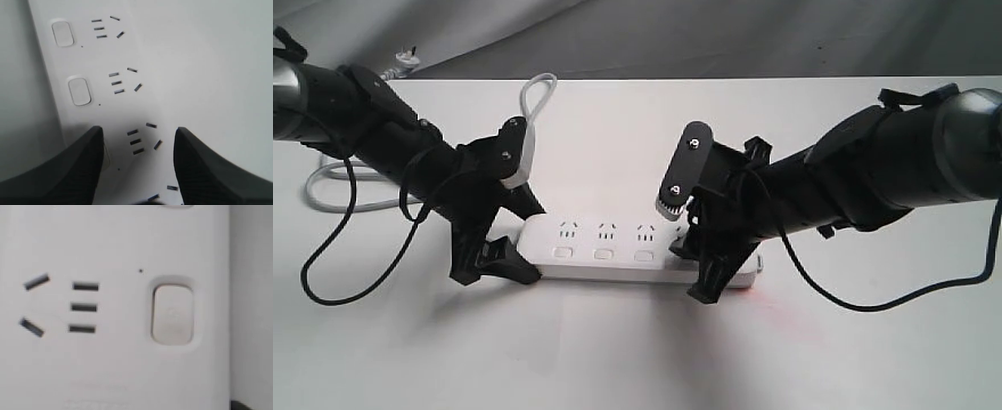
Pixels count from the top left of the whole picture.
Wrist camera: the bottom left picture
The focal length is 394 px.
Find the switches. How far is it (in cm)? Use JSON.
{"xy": [172, 313], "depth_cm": 11.0}
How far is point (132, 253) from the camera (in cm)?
11.4
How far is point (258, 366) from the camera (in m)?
0.137
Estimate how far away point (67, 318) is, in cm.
10.9
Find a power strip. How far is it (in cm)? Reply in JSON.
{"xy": [96, 399], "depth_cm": 10.3}
